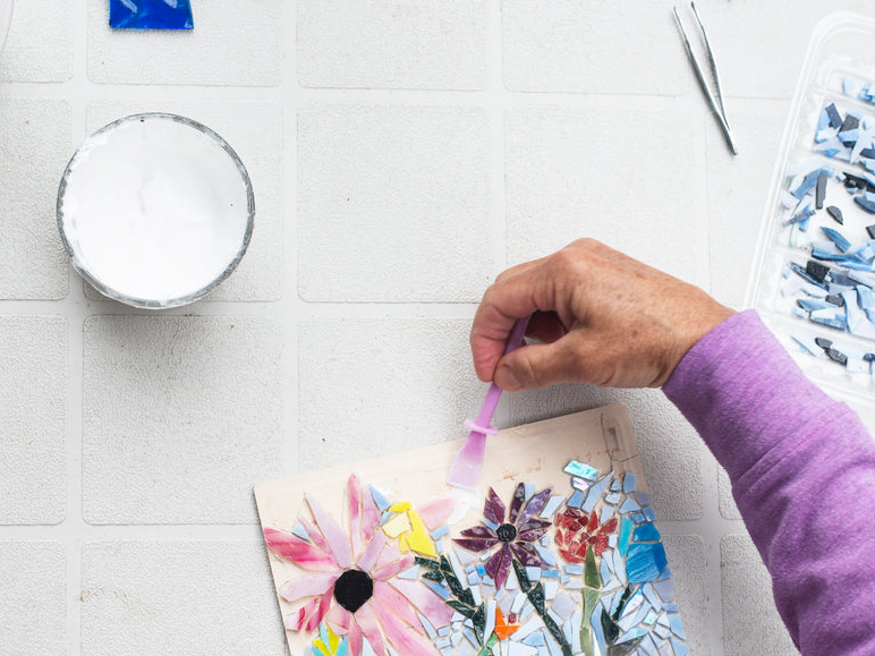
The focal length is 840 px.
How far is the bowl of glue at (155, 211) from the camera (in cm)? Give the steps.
Edge pixels: (56, 211), (254, 211)
Actual span parallel to the image plane ~ 14.7 cm
Apparent span = 254 - 56 = 198 px
Depth = focal length * actual span / apparent span = 840 * 14.7 / 198 = 62.4 cm
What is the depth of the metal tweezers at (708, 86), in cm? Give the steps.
Edge pixels: (680, 6), (735, 155)
Actual span parallel to the image plane ~ 12.9 cm
Apparent span = sqrt((735 - 680)**2 + (155 - 6)**2) = 159 px
Depth = focal length * actual span / apparent span = 840 * 12.9 / 159 = 68.2 cm
